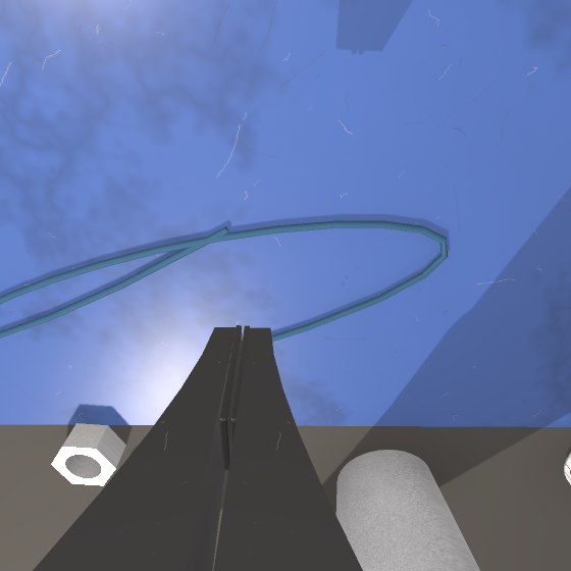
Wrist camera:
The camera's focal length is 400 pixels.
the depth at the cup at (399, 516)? 20.3 cm.
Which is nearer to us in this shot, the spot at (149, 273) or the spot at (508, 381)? The spot at (149, 273).
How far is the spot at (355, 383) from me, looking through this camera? 22.1 cm.
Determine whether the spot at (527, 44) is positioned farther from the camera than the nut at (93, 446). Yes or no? No.
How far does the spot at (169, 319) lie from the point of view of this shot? 20.3 cm.
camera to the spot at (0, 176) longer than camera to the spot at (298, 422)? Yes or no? No.
